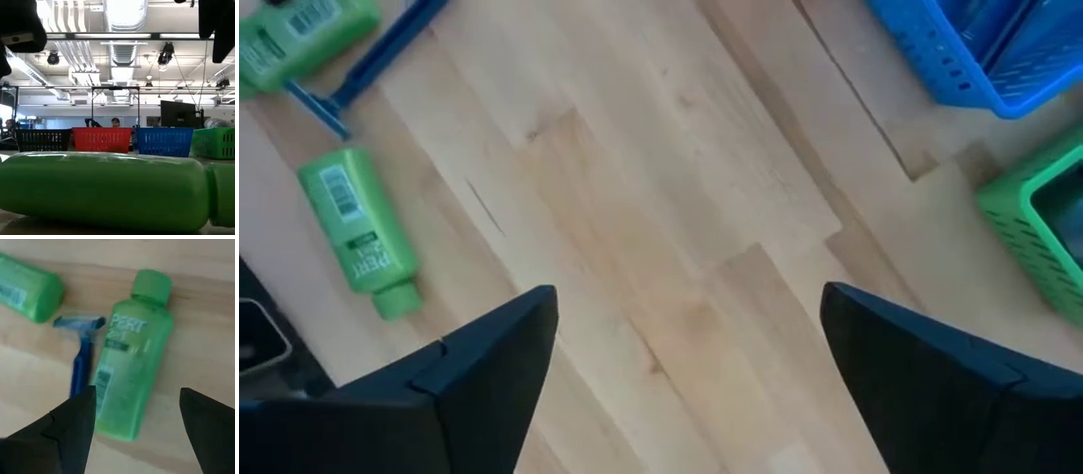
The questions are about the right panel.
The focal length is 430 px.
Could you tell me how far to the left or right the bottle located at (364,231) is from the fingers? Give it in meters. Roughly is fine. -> 0.17 m to the left
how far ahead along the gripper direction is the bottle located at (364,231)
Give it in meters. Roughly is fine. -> 0.12 m
